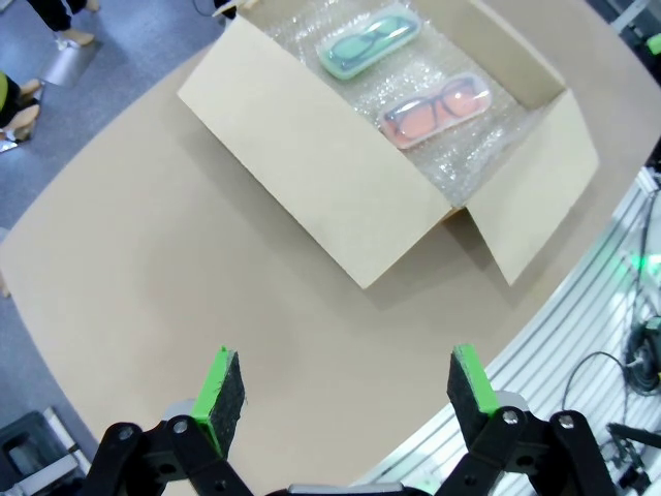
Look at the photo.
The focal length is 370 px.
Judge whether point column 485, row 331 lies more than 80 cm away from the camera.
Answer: Nope
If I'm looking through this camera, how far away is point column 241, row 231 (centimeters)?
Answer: About 45.0 cm
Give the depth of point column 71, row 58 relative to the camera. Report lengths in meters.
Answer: About 1.441 m
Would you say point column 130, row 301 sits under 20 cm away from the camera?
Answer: Nope
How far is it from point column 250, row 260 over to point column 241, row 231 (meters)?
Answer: About 0.038 m
